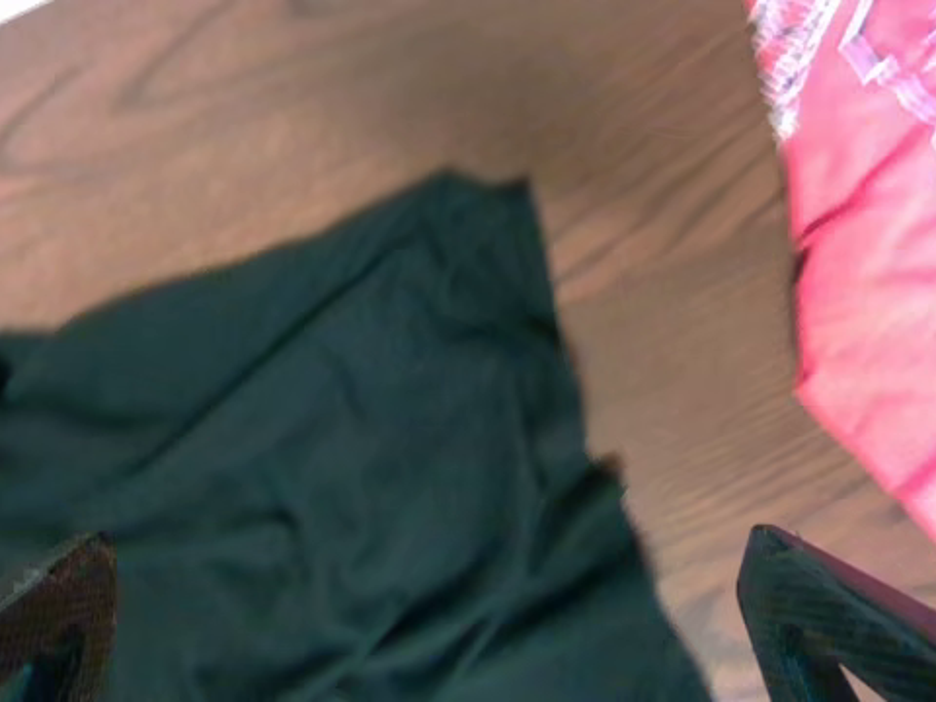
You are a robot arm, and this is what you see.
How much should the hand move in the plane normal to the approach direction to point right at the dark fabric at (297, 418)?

Left by 3.1 in, down by 5.1 in.

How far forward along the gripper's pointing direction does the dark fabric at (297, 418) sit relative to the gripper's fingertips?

~10.4 in.

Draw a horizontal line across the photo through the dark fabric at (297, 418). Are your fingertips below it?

Yes.

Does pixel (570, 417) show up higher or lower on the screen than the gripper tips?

Higher.

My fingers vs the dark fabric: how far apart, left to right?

Left by 3.1 in.

